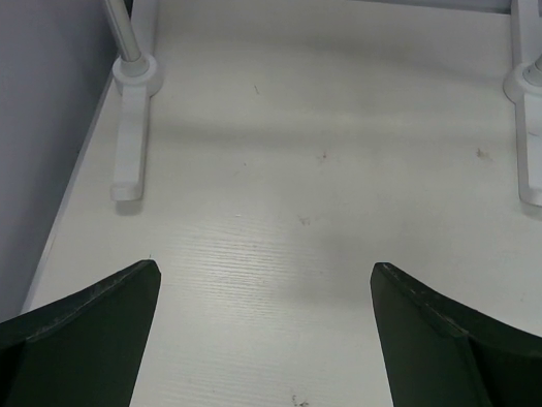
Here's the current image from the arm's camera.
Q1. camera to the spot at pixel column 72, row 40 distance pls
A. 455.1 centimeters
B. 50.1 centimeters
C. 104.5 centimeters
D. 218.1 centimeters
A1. B

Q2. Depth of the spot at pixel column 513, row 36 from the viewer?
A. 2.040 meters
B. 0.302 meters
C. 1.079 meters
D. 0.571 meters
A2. D

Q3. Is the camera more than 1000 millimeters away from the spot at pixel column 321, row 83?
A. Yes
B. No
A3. B

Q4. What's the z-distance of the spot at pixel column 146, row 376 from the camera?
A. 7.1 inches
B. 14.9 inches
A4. B

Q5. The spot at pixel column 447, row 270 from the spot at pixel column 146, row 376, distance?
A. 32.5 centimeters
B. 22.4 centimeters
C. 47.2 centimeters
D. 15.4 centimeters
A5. A

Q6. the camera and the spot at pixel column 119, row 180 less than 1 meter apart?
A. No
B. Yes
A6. B

